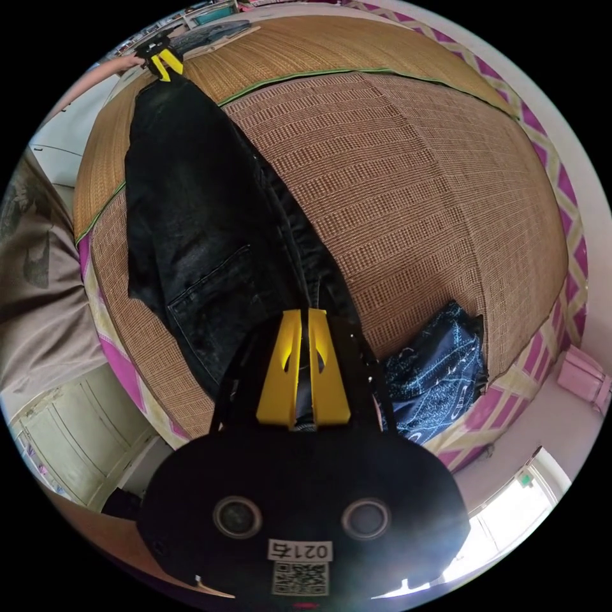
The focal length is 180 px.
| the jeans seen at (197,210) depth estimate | 21.5 centimeters |
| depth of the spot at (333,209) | 23.5 centimeters |
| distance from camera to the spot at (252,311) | 24.8 centimeters |
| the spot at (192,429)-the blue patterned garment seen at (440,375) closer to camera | the blue patterned garment seen at (440,375) |
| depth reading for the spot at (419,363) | 23.7 centimeters |
